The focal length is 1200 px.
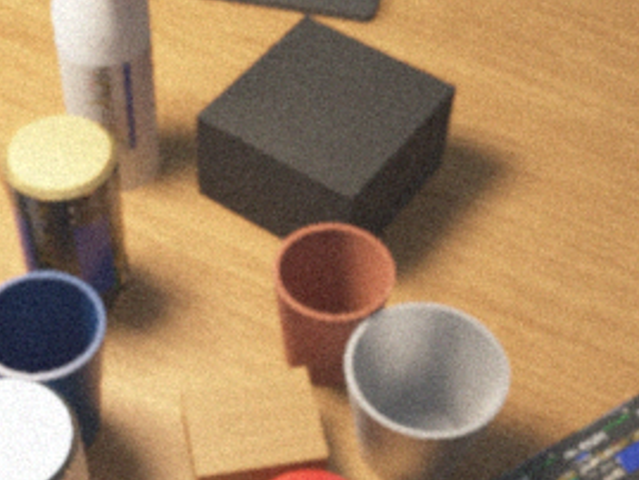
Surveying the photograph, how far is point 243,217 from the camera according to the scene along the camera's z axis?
0.814 m

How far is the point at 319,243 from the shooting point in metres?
0.713

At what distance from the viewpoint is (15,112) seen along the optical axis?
871 millimetres

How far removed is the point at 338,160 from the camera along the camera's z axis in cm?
75.2

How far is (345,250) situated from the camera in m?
0.716

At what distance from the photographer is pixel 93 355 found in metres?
0.623

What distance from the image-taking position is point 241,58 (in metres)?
0.921

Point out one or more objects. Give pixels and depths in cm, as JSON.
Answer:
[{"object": "block", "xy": [250, 433], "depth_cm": 66.7}, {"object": "box", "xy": [321, 134], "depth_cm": 76.6}]
